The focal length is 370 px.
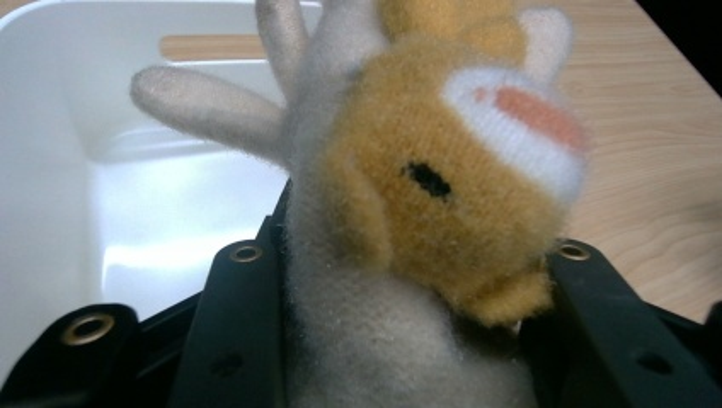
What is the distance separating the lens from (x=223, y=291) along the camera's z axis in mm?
66

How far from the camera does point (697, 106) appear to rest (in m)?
0.495

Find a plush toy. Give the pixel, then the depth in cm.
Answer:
[426, 196], 6.1 cm

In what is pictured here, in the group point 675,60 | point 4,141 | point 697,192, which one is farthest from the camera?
point 675,60

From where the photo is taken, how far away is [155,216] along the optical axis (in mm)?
235

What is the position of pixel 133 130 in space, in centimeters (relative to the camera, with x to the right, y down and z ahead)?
(-15.6, -5.1, 25.1)

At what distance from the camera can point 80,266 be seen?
208 mm

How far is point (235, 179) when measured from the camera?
26.0 cm

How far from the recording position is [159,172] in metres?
0.247

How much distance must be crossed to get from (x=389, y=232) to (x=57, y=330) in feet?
0.179

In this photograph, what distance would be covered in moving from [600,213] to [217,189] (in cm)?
33.5

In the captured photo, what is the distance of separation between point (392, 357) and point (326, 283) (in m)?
0.018

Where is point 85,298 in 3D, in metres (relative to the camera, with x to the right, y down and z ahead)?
(-0.153, 0.052, 0.203)

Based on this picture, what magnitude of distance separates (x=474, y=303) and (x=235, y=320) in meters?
0.042

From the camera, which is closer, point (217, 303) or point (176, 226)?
point (217, 303)

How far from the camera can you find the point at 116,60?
0.216m

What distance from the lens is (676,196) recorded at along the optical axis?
0.387 meters
